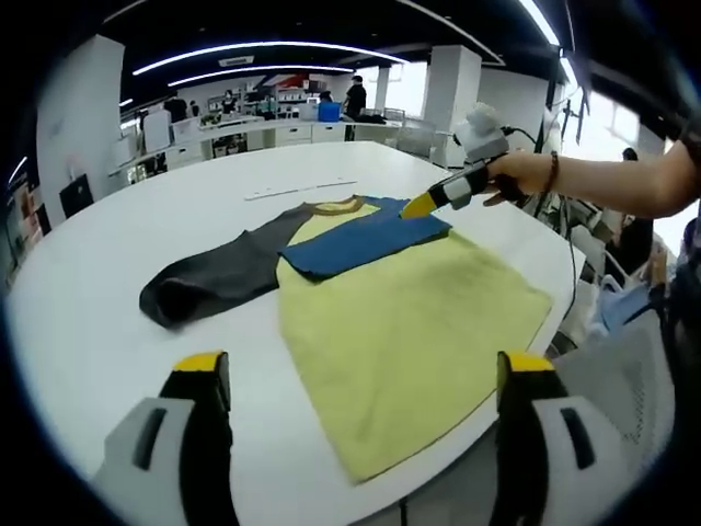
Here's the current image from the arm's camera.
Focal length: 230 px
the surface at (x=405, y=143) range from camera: 105.0 inches
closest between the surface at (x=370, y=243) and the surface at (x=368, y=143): the surface at (x=370, y=243)
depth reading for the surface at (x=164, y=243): 12.4 inches
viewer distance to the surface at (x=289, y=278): 11.0 inches
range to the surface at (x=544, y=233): 19.4 inches
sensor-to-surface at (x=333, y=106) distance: 87.8 inches
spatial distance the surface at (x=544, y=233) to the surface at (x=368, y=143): 38.4 inches
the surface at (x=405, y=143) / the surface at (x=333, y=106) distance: 40.3 inches
